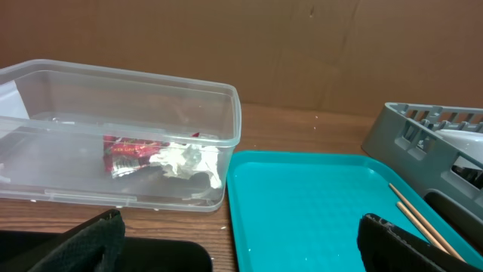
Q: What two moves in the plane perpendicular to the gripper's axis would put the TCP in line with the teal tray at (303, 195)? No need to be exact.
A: 90 millimetres right, 165 millimetres down
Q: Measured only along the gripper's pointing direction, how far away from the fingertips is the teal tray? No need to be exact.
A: Approximately 217 millimetres
